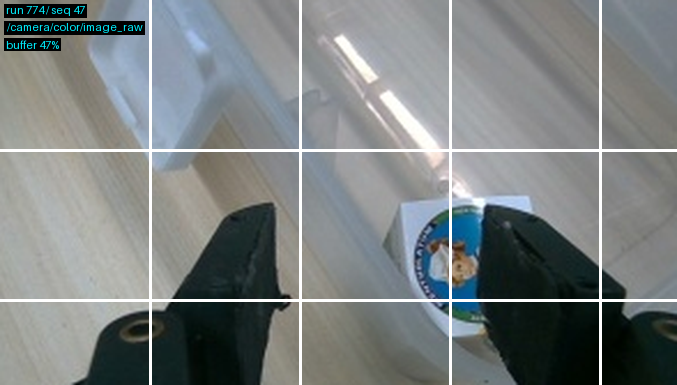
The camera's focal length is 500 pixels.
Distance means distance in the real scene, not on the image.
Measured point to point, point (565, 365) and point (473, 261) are 8 cm apart.
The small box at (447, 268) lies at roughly 16 cm from the camera.
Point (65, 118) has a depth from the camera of 25 cm.
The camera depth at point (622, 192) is 25 cm.
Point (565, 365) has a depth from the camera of 7 cm.
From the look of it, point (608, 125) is 26 cm from the camera.
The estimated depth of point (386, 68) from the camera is 27 cm.
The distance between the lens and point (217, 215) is 23 cm.
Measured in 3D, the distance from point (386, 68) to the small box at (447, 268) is 14 cm.
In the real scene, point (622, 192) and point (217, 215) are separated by 20 cm, point to point.
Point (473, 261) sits 16 cm from the camera.
